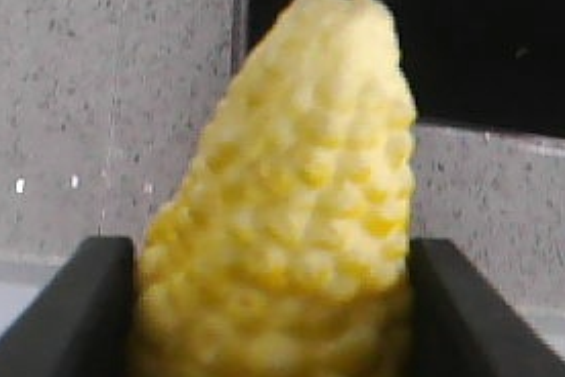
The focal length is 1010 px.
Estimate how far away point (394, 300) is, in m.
0.105
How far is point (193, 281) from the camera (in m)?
0.103
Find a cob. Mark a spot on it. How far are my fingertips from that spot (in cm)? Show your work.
Where the fingertips would meet: at (272, 313), depth ≈ 12.0 cm
Cob: at (269, 337), depth ≈ 10.0 cm
Ahead = object depth - fingertip depth = 10.0 - 12.0 = -2.0 cm
Right of the fingertips ≈ 0.0 cm
Down from the fingertips ≈ -0.3 cm
Total distance = √(ahead² + right² + down²) = √((-2.0)² + 0.0² + (-0.3)²) = 2.0 cm
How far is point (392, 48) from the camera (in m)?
0.106
